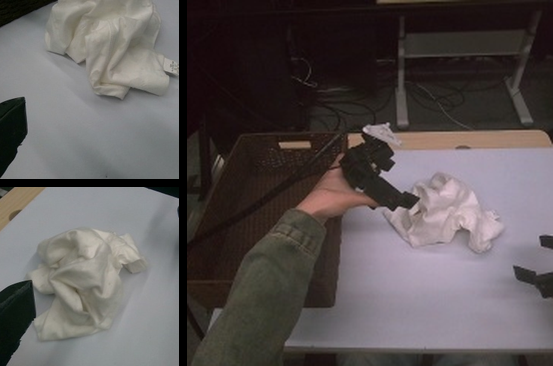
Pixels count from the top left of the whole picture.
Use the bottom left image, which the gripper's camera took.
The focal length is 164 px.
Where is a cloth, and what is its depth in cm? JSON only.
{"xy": [87, 283], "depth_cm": 21.5}
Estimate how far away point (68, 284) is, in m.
0.224
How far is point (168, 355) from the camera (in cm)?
26.4
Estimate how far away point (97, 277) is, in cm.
21.2
